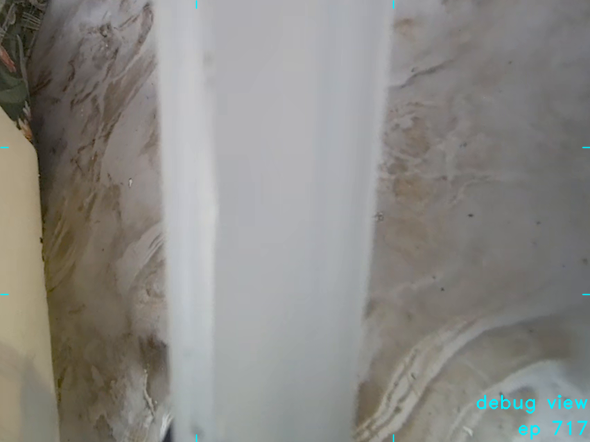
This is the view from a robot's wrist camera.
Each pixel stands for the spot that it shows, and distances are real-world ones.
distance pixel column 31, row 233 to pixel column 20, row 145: 4.8 centimeters
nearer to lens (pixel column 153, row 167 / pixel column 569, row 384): pixel column 569, row 384
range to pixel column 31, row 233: 22.0 centimeters
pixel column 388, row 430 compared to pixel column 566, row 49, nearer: pixel column 566, row 49
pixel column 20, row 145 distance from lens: 23.3 centimeters
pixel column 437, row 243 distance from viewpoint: 15.1 centimeters
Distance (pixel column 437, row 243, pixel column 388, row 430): 6.0 centimeters
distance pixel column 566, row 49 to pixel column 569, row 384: 8.2 centimeters
